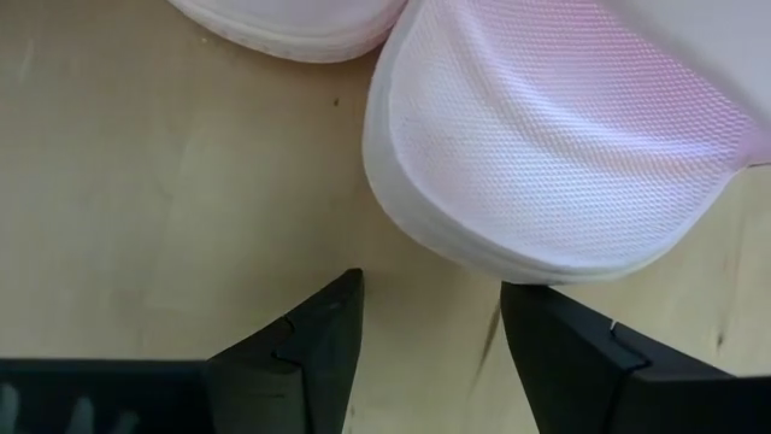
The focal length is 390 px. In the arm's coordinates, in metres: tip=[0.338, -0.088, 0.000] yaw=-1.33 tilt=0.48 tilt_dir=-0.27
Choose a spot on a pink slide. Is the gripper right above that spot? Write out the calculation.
Pink slide: at (566, 157)
Where the gripper would land: (421, 287)
Offset right in the picture ≈ 0.017 m
Offset up in the picture ≈ 0.030 m
Picture right, in the arm's axes = (cos(yaw), sin(yaw)) = (cos(-1.33), sin(-1.33)) = (0.238, -0.971)
Picture up, in the arm's axes = (-sin(yaw), cos(yaw)) = (0.971, 0.238)
Move = offset right × picture right + offset up × picture up = 0.017 × (0.238, -0.971) + 0.030 × (0.971, 0.238) = (0.033, -0.009) m
Target = tip + move = (0.338, -0.088) + (0.033, -0.009) = (0.371, -0.097) m
Length of the move = √(0.033² + (-0.009)²) = 0.034 m
Lined up (within 0.02 m)? 0.034 ≥ 0.02, so no
